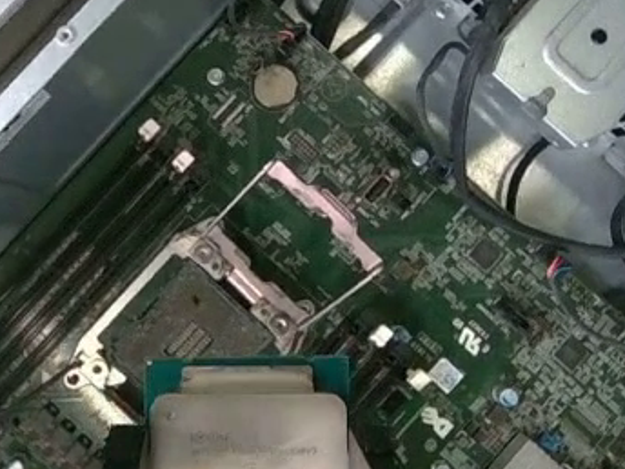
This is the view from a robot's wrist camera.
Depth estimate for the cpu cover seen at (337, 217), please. 33.3 cm.
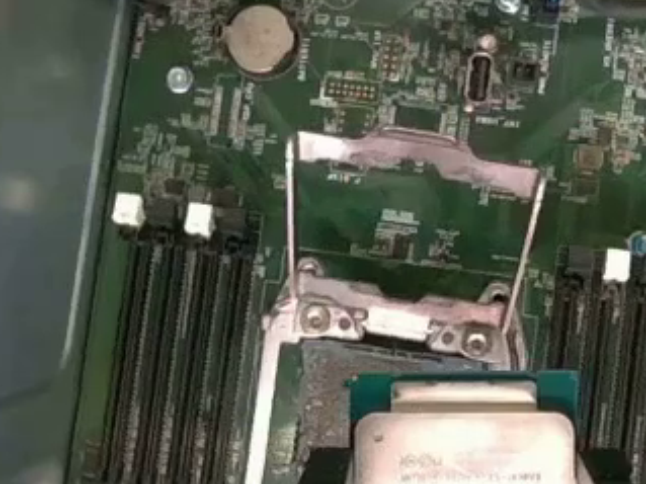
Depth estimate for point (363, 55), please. 23.5 cm.
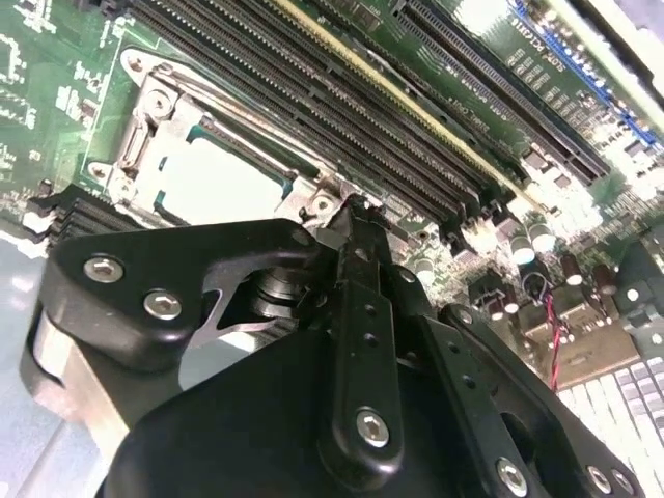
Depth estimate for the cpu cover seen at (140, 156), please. 15.7 cm.
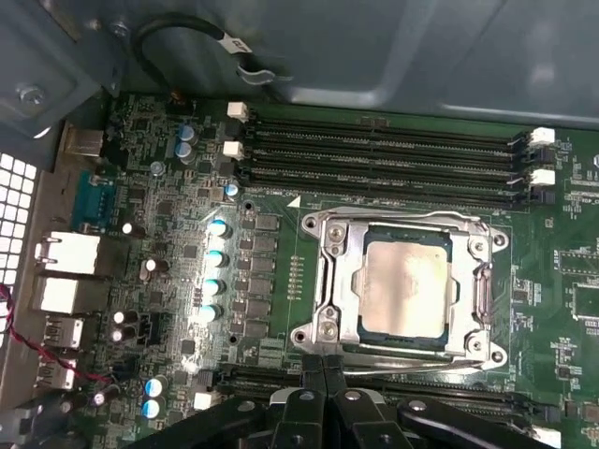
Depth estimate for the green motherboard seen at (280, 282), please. 18.2 cm.
